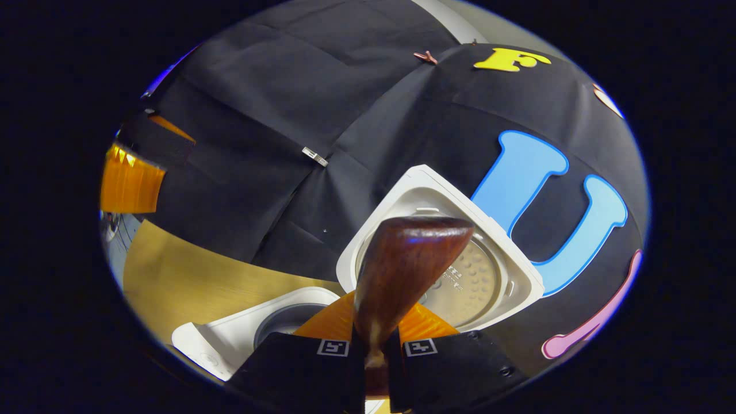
Q: How far into the scene is the spot at pixel [386, 348], counting from the camera? Use cm. Return JSON.
A: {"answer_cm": 6.7}
Q: farther from camera: the spot at pixel [292, 264] or the lid at [414, 184]? Return JSON.
A: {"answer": "spot at pixel [292, 264]"}
Q: Tell me if the spot at pixel [386, 314] is nearer to the camera than 2.9 cm. Return JSON.
A: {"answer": false}
Q: How far back from the lens is the spot at pixel [505, 315]? Use cm. Return JSON.
A: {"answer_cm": 14.1}
Q: Estimate depth: the spot at pixel [333, 99]. Use cm. Return JSON.
A: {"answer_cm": 52.8}
